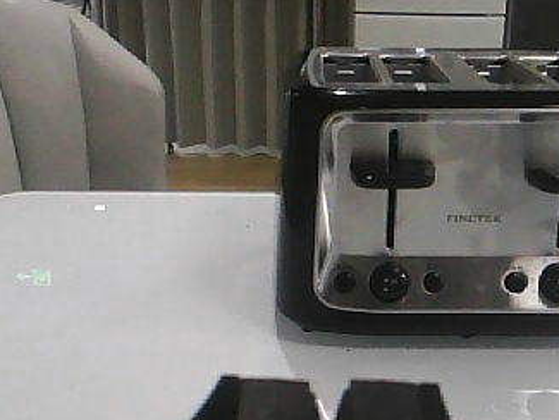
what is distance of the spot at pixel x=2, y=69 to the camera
About 1501 millimeters.

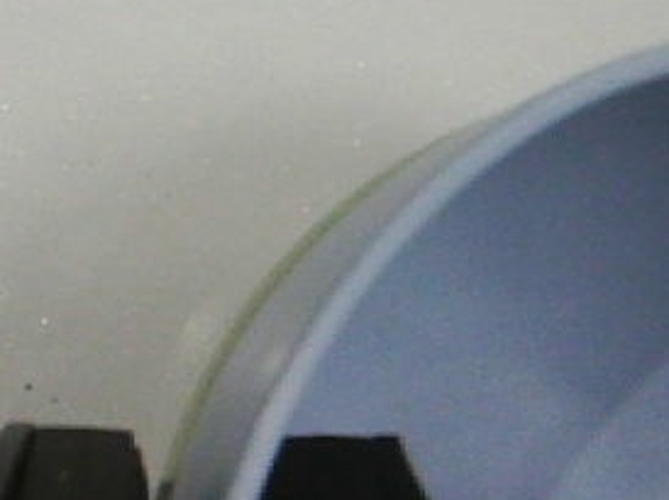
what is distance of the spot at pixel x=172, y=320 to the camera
About 195 millimeters.

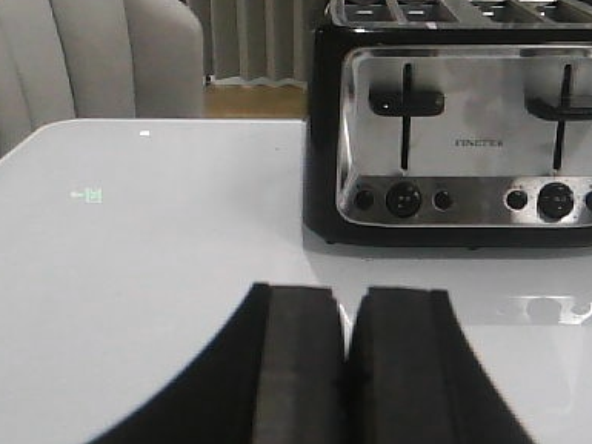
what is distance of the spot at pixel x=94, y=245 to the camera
About 604 millimeters.

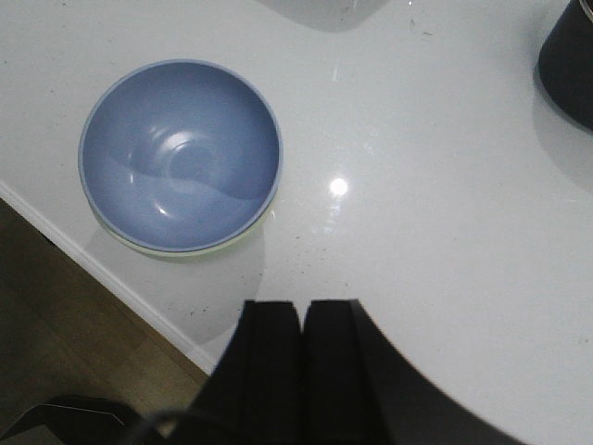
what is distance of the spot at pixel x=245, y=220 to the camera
About 329 millimeters.

